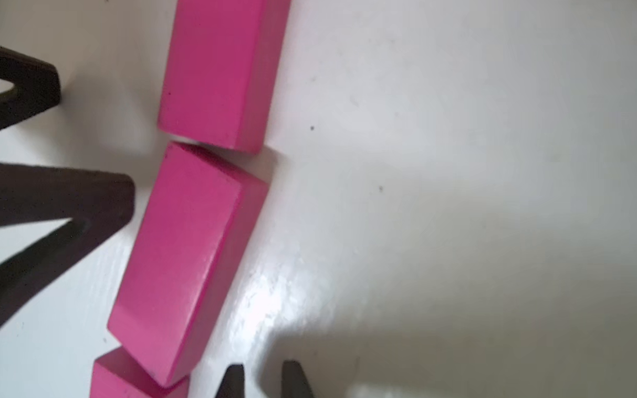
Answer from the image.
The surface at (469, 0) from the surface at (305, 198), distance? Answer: 2.3 inches.
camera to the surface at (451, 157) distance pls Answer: 3.4 inches.
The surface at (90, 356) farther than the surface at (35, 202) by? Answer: 2.1 inches.
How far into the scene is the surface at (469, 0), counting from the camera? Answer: 3.3 inches.
